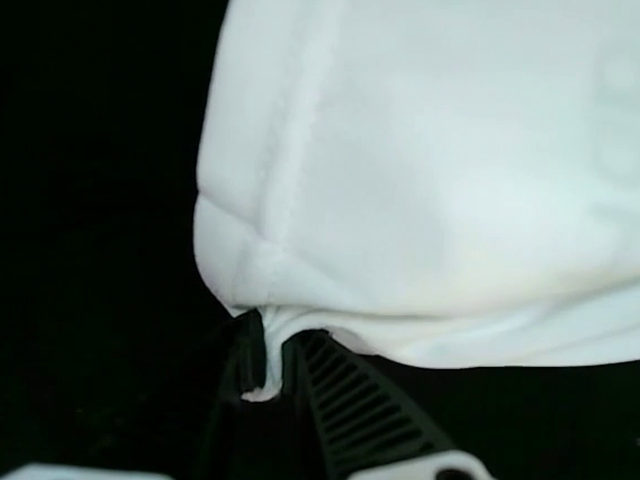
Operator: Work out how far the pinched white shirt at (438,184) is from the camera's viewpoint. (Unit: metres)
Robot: 0.14 m, roughly.
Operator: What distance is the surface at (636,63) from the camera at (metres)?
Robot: 0.15 m from the camera.
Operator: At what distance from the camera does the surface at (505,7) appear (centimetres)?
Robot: I'd say 14 cm.
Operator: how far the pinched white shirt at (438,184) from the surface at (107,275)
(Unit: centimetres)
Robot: I get 10 cm.
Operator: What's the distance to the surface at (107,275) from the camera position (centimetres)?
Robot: That's 15 cm.
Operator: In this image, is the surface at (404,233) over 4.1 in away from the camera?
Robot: Yes
